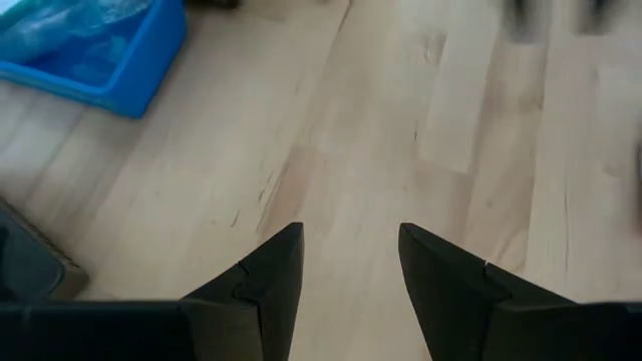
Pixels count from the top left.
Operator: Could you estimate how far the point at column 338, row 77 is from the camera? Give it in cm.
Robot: Its depth is about 26.5 cm.
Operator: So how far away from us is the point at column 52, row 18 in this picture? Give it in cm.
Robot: About 22.4 cm.
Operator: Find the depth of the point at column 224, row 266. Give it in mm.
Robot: Estimated at 217 mm.
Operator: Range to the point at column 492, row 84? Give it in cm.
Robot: Depth: 27.2 cm.
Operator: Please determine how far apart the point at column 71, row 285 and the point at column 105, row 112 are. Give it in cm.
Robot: I get 12.9 cm.
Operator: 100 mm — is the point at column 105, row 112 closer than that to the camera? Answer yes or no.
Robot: no
